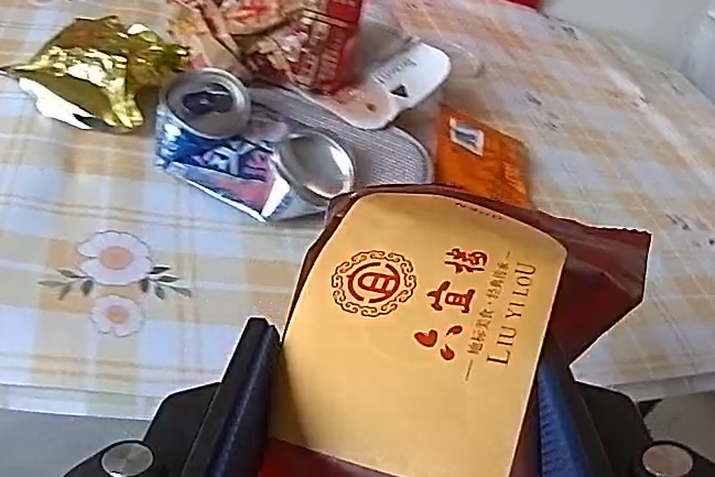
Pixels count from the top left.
Does hugging the right side of the frame give less or more clearance from the gold foil wrapper at (95,64) than hugging the left side? Answer: more
If a cloth is pulled across the picture starting from the left edge, which gets covered first: the yellow label at (412,342) or the gold foil wrapper at (95,64)? Answer: the gold foil wrapper
Switching sharp focus from the yellow label at (412,342) to the gold foil wrapper at (95,64), should the focus distance move farther or nearer? Answer: farther
Suppose the gold foil wrapper at (95,64) and the yellow label at (412,342) were shifted, keeping their distances from the camera, so it looked straight through both. Which would be in front, the gold foil wrapper at (95,64) or the yellow label at (412,342)? Answer: the yellow label
Turn the image upside down: which of the yellow label at (412,342) or the gold foil wrapper at (95,64) would now appear lower? Answer: the gold foil wrapper
